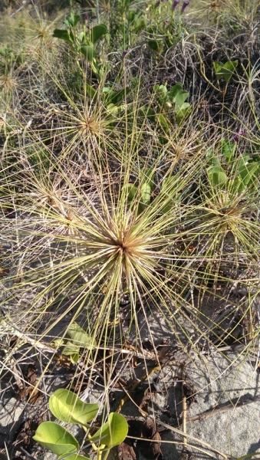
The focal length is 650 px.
**Question:** How far does the broad glossy leaf at <71, 408> extend at its longest? Answer in centimeters. Round it. Use a full sentence.
**Answer:** From one end to the other, the broad glossy leaf at <71, 408> is roughly 6cm.

**Question:** Please tell me the depth of the broad glossy leaf at <71, 408> as seen from the camera. Answer in centimeters. Round it. Use a full sentence.
**Answer:** The distance between the camera and the broad glossy leaf at <71, 408> comes out to 84cm.

**Question:** The dry stick at <184, 412> — real length? Answer in centimeters. Round it. Use a full sentence.
**Answer:** Physically, the dry stick at <184, 412> is about 11cm in length.

